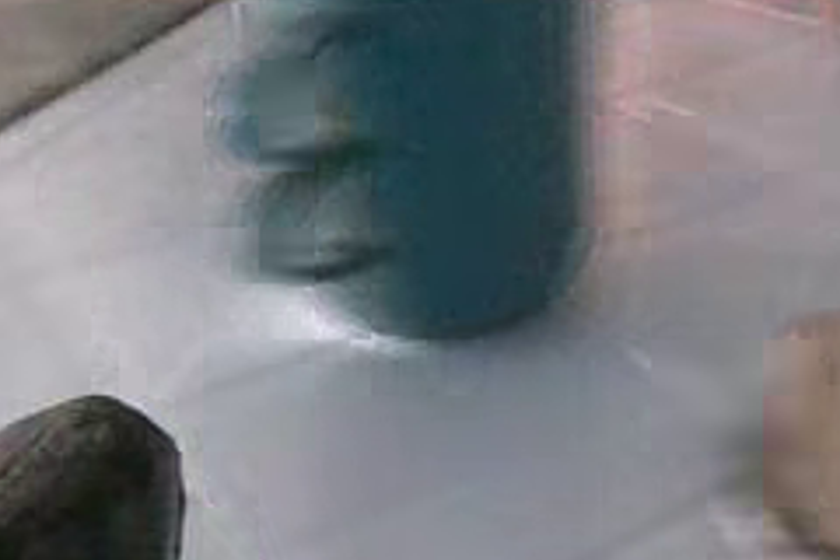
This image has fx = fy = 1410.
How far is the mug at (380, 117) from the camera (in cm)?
30.7
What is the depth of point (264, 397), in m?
0.31
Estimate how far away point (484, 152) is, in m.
0.30
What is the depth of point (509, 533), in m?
0.25
